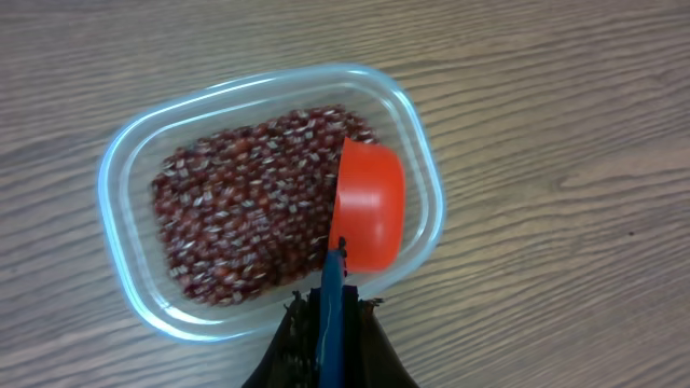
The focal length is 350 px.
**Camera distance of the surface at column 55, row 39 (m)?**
about 0.224 metres

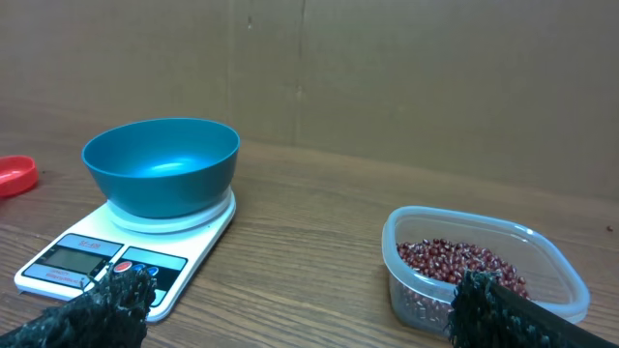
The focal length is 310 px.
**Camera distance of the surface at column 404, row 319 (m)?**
about 0.286 metres

